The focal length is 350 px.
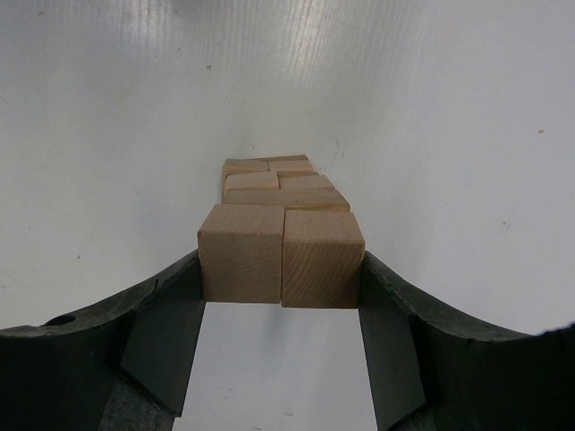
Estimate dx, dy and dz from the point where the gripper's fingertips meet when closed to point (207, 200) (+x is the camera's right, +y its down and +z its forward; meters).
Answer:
(-0.064, -0.029, 0.131)

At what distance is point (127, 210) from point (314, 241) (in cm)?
20.3

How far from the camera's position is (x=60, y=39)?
23.7 centimetres

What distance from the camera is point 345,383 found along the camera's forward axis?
35.2 cm

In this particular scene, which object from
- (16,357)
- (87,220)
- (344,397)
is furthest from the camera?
(344,397)

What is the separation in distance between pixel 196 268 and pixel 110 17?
0.205m

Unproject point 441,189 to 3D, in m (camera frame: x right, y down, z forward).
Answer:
(0.123, -0.021, 0.296)

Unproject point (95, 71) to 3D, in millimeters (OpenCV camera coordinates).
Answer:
(-139, -99, 244)

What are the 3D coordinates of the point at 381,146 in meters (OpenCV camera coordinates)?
(0.069, -0.053, 0.280)

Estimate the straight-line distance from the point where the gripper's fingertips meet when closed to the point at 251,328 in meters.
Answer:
0.195

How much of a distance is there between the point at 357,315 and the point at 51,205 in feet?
0.894

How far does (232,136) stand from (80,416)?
0.732ft

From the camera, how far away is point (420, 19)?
253 millimetres

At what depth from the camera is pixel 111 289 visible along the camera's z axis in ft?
0.975

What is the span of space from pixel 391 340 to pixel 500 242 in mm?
279

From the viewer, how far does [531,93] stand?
0.911 ft

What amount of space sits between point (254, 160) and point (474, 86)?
180mm

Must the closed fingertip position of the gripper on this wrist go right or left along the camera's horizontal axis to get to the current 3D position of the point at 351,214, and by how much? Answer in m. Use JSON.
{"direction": "right", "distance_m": 0.030}

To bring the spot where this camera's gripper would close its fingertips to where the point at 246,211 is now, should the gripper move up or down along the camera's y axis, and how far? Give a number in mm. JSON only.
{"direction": "up", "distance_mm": 19}

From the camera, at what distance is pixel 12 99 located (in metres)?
0.245

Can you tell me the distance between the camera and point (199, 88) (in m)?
0.254

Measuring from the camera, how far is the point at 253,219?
14.1cm

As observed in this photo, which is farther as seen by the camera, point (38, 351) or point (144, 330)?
point (144, 330)

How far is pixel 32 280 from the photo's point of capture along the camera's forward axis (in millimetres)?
288

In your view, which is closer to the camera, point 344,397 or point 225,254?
point 225,254

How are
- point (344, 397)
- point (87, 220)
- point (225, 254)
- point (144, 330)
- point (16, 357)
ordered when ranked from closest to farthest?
point (16, 357)
point (144, 330)
point (225, 254)
point (87, 220)
point (344, 397)

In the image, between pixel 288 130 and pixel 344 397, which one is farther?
pixel 344 397
